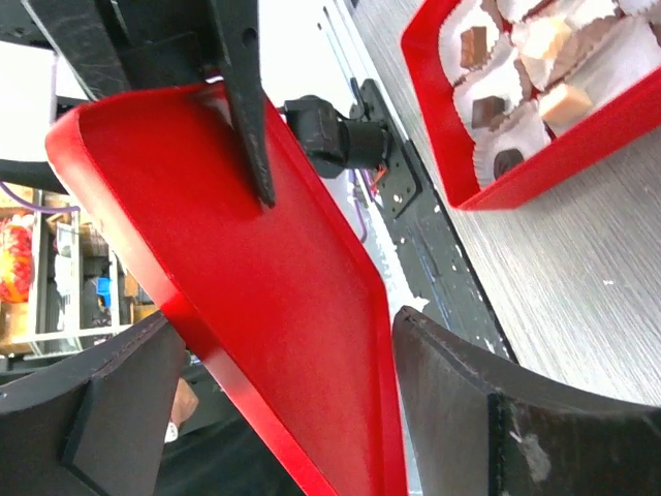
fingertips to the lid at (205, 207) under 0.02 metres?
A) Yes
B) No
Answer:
B
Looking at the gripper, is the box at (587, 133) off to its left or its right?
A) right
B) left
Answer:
A
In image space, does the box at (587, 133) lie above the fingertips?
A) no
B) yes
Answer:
B
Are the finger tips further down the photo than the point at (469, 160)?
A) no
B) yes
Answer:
B
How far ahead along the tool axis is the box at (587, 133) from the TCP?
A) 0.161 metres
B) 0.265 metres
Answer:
A
